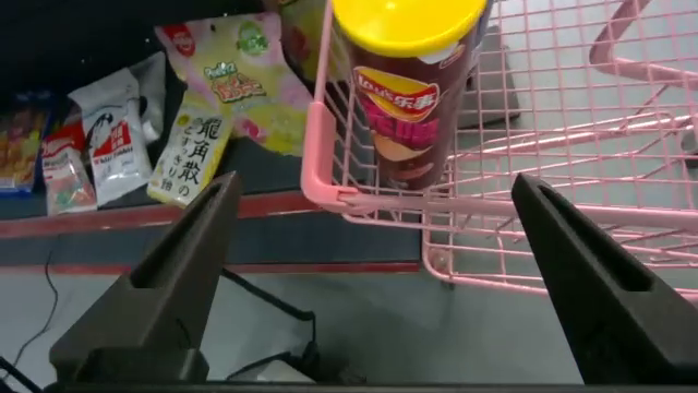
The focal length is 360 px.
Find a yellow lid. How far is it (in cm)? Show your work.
Pixel: (396, 27)
Edge pixels: (343, 28), (470, 28)
Apparent size = 470 - 343 = 127 px
Actual size ~ 5.5 cm
Depth = focal length * actual size / apparent size = 360 * 5.5 / 127 = 15.6 cm
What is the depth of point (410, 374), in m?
0.87
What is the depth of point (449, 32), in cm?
14.7
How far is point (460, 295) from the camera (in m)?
0.86
